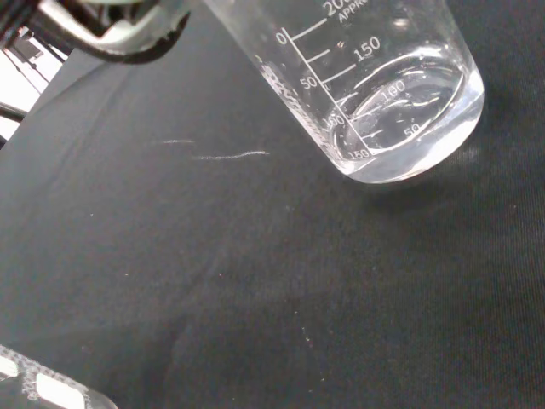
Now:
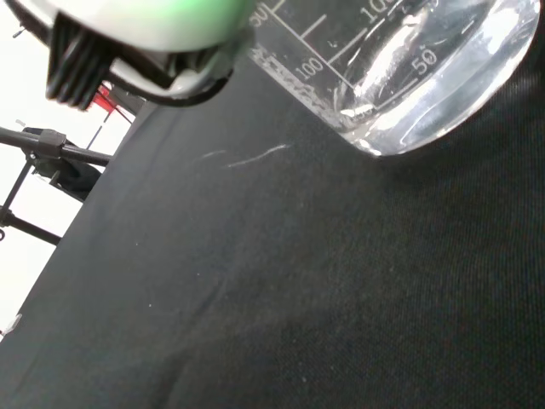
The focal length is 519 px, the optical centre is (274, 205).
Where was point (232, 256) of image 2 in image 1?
[220, 241]
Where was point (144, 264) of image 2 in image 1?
[108, 236]
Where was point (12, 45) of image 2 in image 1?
out of view
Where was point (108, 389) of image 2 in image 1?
[91, 345]
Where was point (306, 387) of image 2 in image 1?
[309, 345]
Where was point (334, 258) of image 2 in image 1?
[324, 255]
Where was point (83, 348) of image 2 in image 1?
[43, 308]
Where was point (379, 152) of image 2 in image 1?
[359, 179]
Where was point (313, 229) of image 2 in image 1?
[302, 230]
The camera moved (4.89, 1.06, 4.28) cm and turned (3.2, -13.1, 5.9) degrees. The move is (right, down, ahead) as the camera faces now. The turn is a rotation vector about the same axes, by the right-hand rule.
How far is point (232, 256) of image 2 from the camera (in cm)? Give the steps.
In image 1: (220, 241)
Lens distortion: small
Corrected for the turn = (220, 241) rotated by (-3.2, 13.1, -5.9) degrees = (345, 270)
Shift in x = 345 − 232 = 113 px
Pixels from centre = 345 − 274 = 71 px
Depth = (focal length × move right − pixels from centre × move ahead) / shift = (519 × 4.89 − 71 × 4.28) / 113 = (2537.91 − 303.88) / 113 = 2234.03 / 113 = 19.8 cm
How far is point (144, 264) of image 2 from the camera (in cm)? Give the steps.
In image 1: (108, 236)
Lens distortion: small
Corrected for the turn = (108, 236) rotated by (-3.2, 13.1, -5.9) degrees = (236, 274)
Shift in x = 236 − 144 = 92 px
Pixels from centre = 236 − 274 = -38 px
Depth = (focal length × move right − pixels from centre × move ahead) / shift = (519 × 4.89 − (-38) × 4.28) / 92 = (2537.91 − (-162.64)) / 92 = 2700.55 / 92 = 29.4 cm
